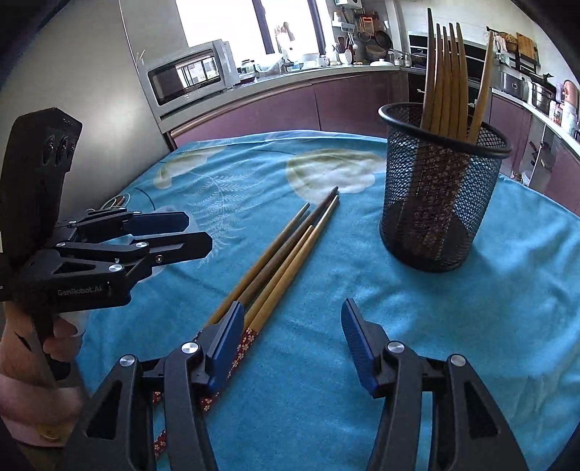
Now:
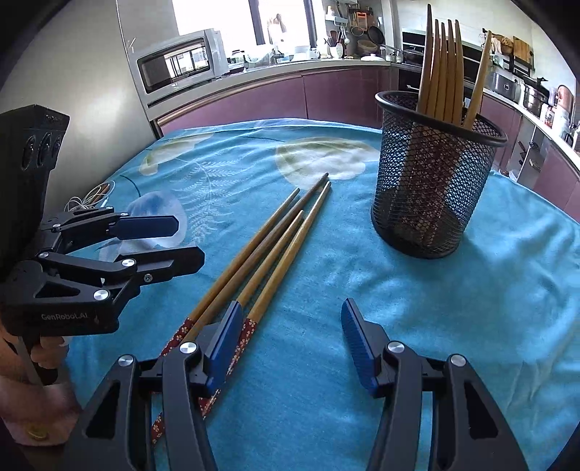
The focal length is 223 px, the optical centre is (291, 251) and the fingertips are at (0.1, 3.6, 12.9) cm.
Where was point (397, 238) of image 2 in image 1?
[405, 253]
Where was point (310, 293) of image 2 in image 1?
[317, 308]
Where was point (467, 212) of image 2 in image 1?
[474, 225]
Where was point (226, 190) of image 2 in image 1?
[238, 205]
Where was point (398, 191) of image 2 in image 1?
[405, 203]
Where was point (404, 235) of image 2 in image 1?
[412, 249]
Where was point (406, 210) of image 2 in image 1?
[414, 224]
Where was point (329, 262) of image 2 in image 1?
[337, 278]
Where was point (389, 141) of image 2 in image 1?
[395, 154]
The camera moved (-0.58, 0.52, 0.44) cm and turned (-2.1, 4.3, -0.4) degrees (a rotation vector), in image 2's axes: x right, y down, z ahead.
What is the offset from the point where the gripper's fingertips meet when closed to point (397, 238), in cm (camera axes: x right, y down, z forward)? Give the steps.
In image 1: (405, 253)
Lens distortion: too large to triangulate
Depth ~ 14.8 cm
Right of the camera ~ 7.6 cm
Down from the camera ~ -0.9 cm
From the fingertips = (right, down, depth) - fingertips = (7.6, -0.9, 14.8) - (0.1, 3.6, 12.9) = (7.5, -4.5, 1.9) cm
Between the fingers? no
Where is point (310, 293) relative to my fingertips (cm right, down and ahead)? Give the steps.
In image 1: (317, 308)
Lens distortion: small
With the camera's turn undone = (317, 308) rotated by (2.1, -4.3, 0.4) degrees = (300, 299)
Shift in x = 300 - 310 = -10 px
Pixels from centre = 300 - 291 = 9 px
Depth = (focal length * move right - pixels from centre * move ahead) / shift = (223 * (-0.58) - 9 * 0.44) / (-10) = (-129.34 - 3.96) / (-10) = -133.3 / (-10) = 13.3 cm
Right of the camera = (x - centre x) * depth / focal length = (310 - 291) * 13.3 / 223 = 1.1 cm
Down from the camera = (y - centre y) * depth / focal length = (293 - 251) * 13.3 / 223 = 2.5 cm
From the fingertips = (right, down, depth) - fingertips = (1.1, 2.5, 13.3) - (0.1, 3.6, 12.9) = (1.0, -1.1, 0.4) cm
Between the fingers? maybe
